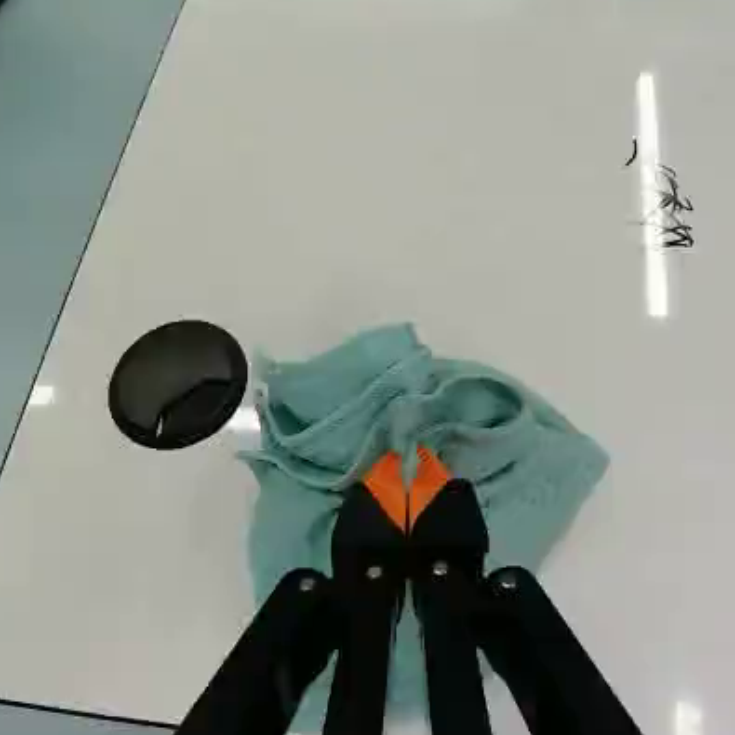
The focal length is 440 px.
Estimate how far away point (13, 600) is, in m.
0.245
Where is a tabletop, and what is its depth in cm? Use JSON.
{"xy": [352, 153], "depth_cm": 35.1}
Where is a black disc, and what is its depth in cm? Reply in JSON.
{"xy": [179, 387], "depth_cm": 28.7}
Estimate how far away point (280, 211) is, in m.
0.333
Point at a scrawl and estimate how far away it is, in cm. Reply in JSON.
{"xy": [676, 211], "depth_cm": 33.1}
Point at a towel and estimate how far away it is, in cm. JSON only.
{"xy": [536, 456], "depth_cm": 21.3}
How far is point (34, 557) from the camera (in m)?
0.253
